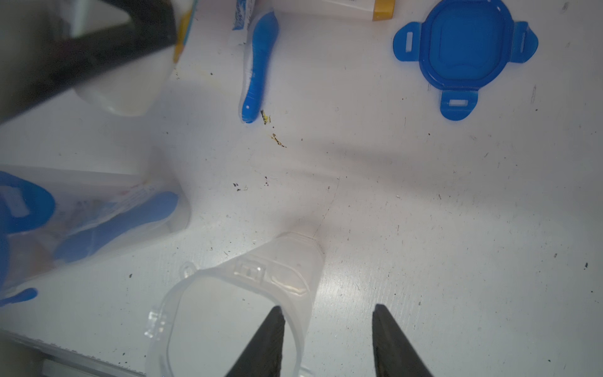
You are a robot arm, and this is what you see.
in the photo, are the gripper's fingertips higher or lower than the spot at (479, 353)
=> Higher
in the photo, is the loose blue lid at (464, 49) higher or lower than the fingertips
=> Higher
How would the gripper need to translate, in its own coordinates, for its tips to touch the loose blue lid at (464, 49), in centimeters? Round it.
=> Right: 13 centimeters, then up: 12 centimeters, then forward: 17 centimeters
